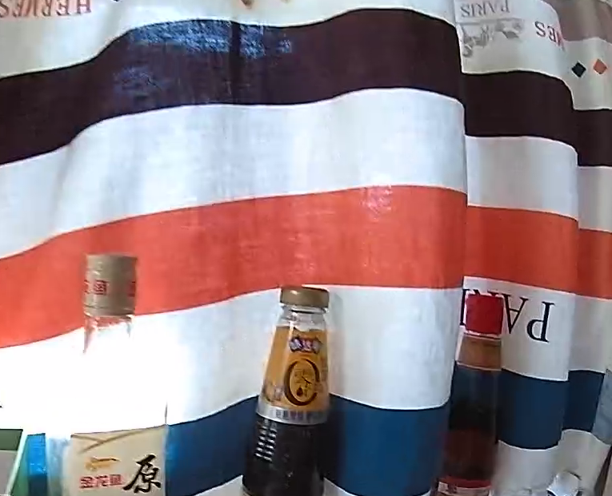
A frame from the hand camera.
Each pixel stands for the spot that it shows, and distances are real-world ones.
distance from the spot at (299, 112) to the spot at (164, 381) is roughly 209 millimetres
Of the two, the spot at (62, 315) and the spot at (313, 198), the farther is the spot at (313, 198).
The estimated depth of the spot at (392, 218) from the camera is 312 millimetres.
